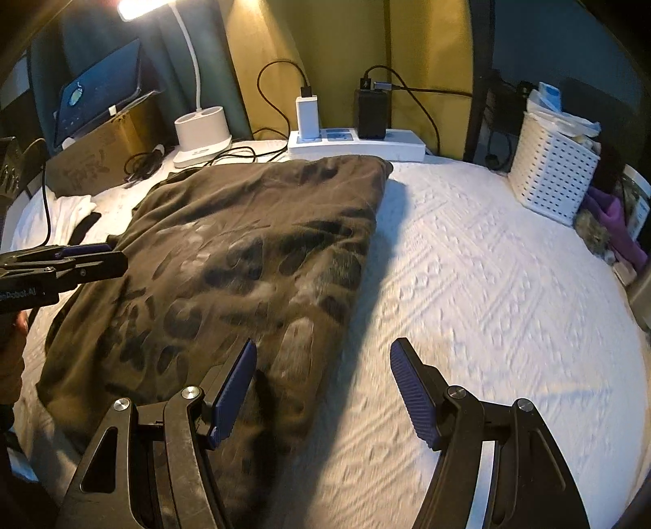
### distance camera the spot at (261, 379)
About 11.5 centimetres

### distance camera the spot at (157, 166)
About 34.0 centimetres

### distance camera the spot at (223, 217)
About 18.5 centimetres

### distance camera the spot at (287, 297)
About 14.6 centimetres

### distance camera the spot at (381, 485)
About 9.4 centimetres

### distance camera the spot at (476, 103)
About 22.6 centimetres

